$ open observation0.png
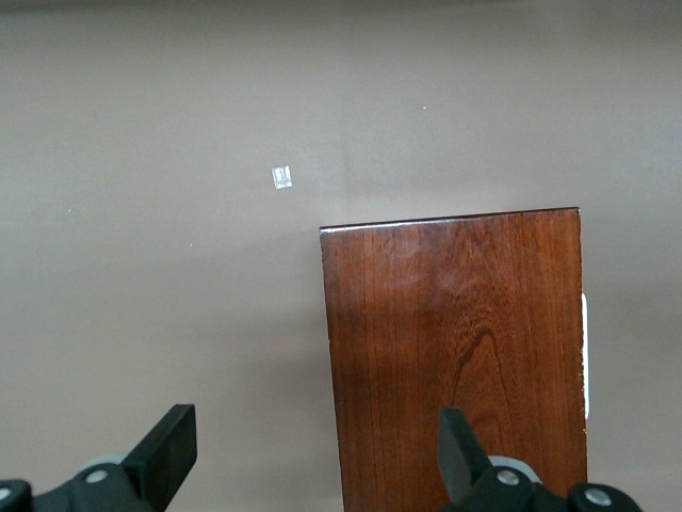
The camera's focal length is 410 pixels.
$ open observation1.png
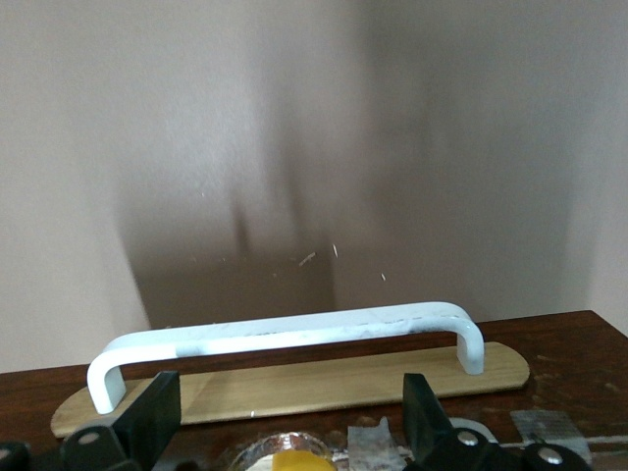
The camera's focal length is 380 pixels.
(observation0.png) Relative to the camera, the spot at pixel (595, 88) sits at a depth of 59 centimeters.
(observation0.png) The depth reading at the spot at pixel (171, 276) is 61 centimeters.
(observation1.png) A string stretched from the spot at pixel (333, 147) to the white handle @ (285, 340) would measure 16 centimeters.
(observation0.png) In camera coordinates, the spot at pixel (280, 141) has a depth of 59 centimeters.
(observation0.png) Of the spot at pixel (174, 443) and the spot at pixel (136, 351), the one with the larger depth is the spot at pixel (136, 351).
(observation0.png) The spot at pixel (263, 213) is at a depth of 60 centimeters.
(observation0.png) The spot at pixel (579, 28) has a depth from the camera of 59 centimeters.
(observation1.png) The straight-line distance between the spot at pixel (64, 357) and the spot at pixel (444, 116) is 38 centimeters.
